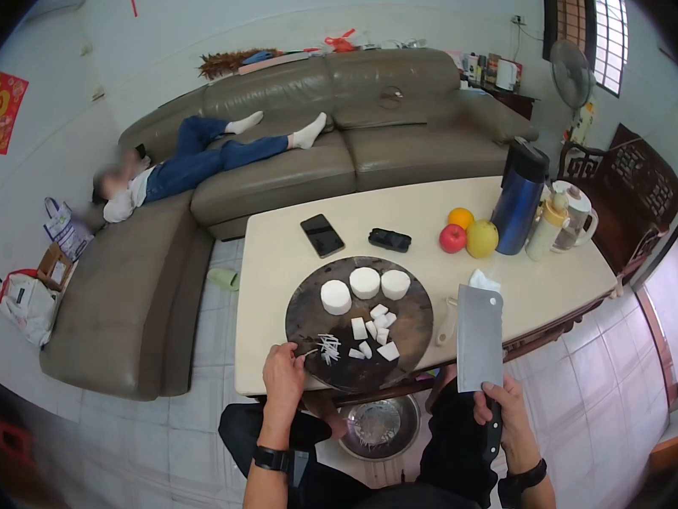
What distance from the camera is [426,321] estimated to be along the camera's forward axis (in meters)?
0.508

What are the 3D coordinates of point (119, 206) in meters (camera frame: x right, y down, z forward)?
(-1.330, -0.318, 1.159)

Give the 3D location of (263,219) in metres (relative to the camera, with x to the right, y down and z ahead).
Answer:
(-0.245, -0.116, 0.823)

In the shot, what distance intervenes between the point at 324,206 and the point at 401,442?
842 millimetres

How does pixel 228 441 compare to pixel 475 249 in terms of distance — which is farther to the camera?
pixel 475 249

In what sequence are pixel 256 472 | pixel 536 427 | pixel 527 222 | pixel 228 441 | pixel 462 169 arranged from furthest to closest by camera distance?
1. pixel 462 169
2. pixel 536 427
3. pixel 527 222
4. pixel 228 441
5. pixel 256 472

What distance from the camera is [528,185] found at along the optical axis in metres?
0.492

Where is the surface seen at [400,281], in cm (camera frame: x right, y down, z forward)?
(12.8, 5.4, 53.0)

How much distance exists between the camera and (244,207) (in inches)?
43.46

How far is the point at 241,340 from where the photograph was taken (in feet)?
1.860

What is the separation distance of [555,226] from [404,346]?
0.487 m

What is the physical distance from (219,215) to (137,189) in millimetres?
682

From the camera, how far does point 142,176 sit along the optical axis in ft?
4.062

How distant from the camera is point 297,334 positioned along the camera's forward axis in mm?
520

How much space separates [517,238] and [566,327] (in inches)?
23.28

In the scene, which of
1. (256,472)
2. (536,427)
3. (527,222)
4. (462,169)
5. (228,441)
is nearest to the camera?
(256,472)

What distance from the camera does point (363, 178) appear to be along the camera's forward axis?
3.759 ft

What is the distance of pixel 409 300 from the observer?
54.9 centimetres

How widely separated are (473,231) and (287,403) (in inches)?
22.72

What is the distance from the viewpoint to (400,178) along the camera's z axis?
1140 mm

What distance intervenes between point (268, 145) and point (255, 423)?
1.221 m

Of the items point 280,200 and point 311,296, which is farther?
point 280,200

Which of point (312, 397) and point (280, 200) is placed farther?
point (280, 200)
